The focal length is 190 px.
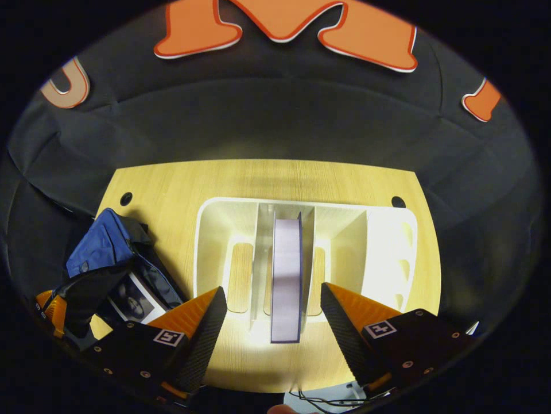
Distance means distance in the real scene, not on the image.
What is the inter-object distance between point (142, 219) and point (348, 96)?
0.59 metres

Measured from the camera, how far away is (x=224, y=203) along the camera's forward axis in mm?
251

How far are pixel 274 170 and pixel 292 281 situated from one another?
0.39 metres

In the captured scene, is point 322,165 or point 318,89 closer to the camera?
point 318,89

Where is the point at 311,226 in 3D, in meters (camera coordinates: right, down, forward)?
(0.053, 0.032, 0.259)

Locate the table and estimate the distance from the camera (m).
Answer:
[263,177], 0.481 m

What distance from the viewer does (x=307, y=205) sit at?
9.94 inches

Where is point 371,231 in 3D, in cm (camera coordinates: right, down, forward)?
(14.5, 4.0, 24.7)

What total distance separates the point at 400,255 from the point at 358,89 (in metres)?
0.31

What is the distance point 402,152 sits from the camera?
1.267 feet

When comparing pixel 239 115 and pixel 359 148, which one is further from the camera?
pixel 359 148

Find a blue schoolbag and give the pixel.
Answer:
(103, 252)

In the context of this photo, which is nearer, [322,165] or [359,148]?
[359,148]

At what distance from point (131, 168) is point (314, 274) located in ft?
2.30

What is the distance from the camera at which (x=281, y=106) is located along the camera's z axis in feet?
0.93

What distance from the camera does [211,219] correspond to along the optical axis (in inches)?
11.06

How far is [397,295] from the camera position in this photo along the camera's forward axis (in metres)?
0.22

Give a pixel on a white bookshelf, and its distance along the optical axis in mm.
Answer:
(220, 230), 329 mm

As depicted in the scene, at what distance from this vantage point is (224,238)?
0.37m

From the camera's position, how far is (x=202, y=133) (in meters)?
0.36
